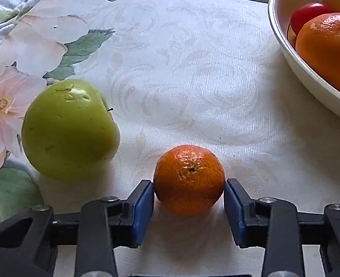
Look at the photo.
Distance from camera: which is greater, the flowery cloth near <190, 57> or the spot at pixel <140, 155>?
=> flowery cloth near <190, 57>
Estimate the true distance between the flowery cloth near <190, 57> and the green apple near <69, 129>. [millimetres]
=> 118
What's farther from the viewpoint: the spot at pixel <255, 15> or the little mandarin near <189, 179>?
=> spot at pixel <255, 15>
